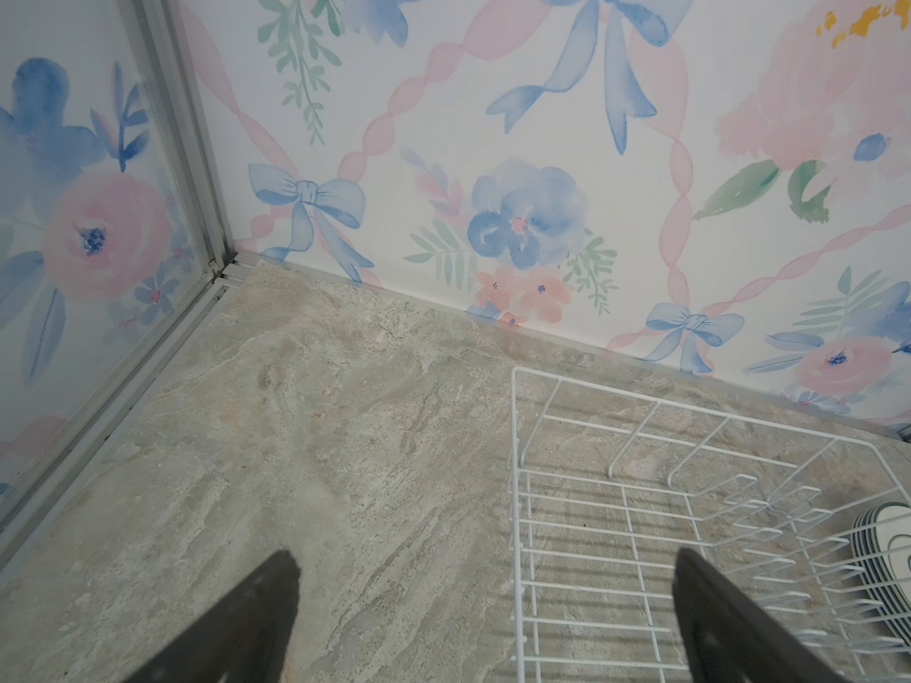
Is the tool tip left of the dish rack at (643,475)? (Y/N) Answer: Y
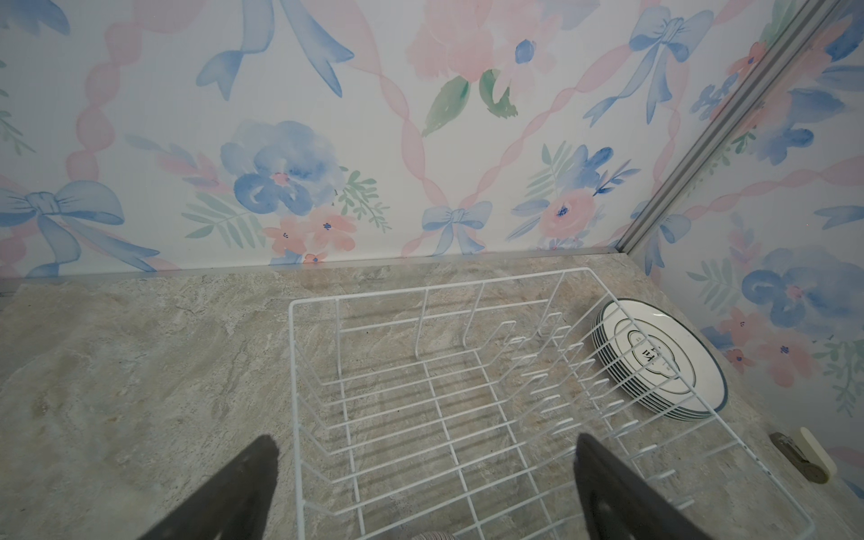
Is the tool tip left of the dish rack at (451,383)? (Y/N) Answer: Y
